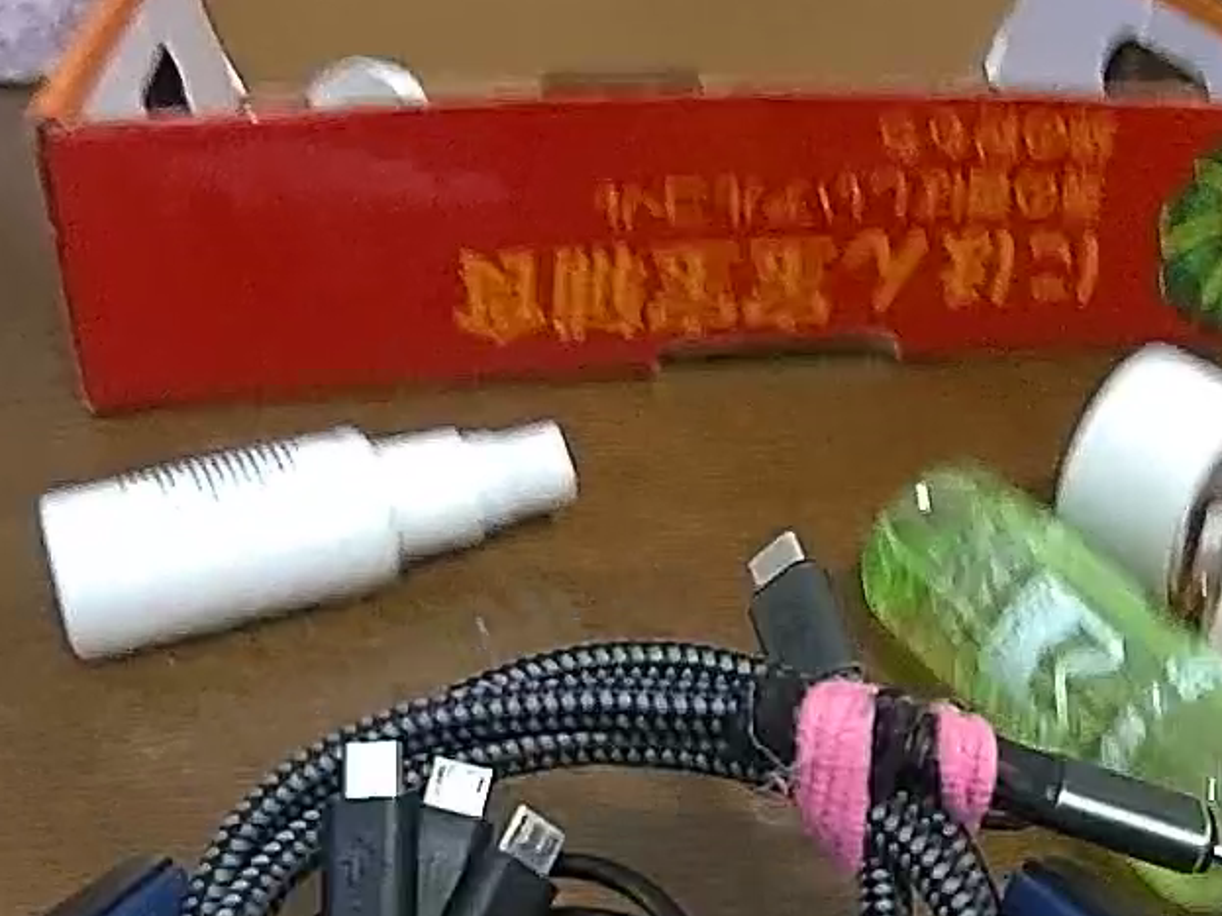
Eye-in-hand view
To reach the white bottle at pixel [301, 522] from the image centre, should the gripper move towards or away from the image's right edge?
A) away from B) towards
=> A
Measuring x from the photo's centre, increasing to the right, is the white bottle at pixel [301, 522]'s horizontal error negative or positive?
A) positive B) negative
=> B
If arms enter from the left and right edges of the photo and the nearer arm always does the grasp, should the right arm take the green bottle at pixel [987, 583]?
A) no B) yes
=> B
